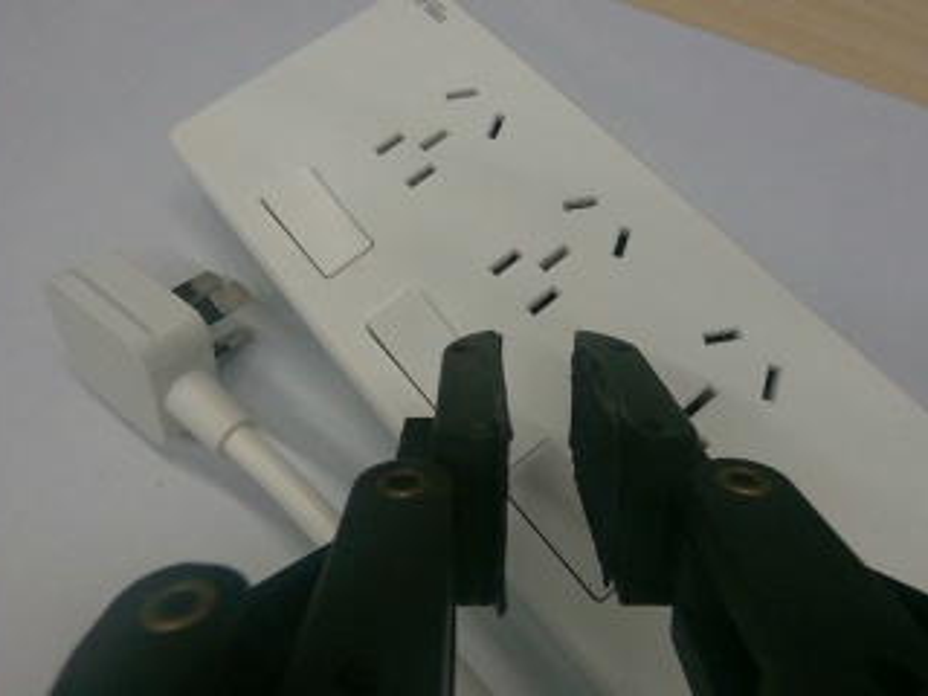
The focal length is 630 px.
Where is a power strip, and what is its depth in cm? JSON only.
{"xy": [442, 210], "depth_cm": 14.7}
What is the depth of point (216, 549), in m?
0.14
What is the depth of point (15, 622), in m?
0.14
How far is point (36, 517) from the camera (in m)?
0.15
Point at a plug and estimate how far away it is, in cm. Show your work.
Position in the image: (134, 326)
Edges: (67, 271), (213, 375)
Size in the image = √((213 - 67)² + (375 - 271)²) = 179 px
Physical size ≈ 3.8 cm
Distance = focal length × physical size / size in the image = 630 × 3.8 / 179 = 13.4 cm
